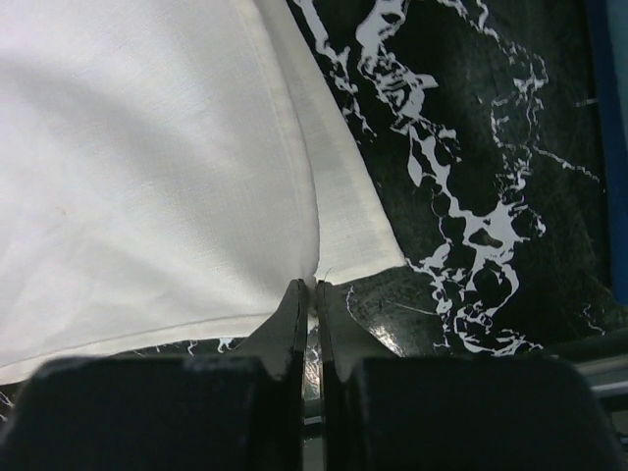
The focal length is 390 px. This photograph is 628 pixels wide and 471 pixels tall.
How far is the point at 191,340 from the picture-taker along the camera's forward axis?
0.271m

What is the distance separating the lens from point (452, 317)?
0.772 feet

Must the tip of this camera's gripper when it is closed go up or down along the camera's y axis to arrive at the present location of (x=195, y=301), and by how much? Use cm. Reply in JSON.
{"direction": "down", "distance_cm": 2.1}

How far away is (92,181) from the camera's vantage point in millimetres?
224

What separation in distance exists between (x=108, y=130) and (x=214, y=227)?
0.251ft

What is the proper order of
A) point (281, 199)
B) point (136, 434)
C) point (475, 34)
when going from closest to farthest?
point (136, 434), point (475, 34), point (281, 199)

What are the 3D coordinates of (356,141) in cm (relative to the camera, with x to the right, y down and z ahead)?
(1.9, -4.8, 19.0)

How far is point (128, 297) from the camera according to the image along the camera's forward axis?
10.29 inches

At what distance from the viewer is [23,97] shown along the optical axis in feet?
0.661

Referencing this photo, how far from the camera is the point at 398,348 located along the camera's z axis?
25.6 cm

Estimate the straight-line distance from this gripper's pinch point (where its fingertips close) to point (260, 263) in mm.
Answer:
80

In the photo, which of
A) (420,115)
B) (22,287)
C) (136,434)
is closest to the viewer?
(136,434)

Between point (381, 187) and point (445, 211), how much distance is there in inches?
1.43

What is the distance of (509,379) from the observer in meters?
0.033

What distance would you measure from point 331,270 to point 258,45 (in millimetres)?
124

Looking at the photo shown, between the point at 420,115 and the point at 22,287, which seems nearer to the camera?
the point at 420,115

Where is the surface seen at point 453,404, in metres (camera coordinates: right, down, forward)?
(0.011, 0.014, 0.031)

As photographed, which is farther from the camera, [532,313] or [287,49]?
[532,313]

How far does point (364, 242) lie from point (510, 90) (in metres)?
0.103

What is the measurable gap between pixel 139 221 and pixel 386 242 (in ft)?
0.480

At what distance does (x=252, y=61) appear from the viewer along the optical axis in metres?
0.178

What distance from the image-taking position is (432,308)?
235 mm

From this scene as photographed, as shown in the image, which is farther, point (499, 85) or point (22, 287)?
point (22, 287)

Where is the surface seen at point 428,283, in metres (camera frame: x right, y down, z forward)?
(0.065, 0.025, 0.225)

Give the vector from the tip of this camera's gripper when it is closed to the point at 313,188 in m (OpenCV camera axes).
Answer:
(-0.001, -0.046, 0.053)

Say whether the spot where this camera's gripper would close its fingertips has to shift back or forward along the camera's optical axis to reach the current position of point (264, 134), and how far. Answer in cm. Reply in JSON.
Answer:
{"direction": "forward", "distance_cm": 4.5}

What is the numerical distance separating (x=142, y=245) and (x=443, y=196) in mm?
179
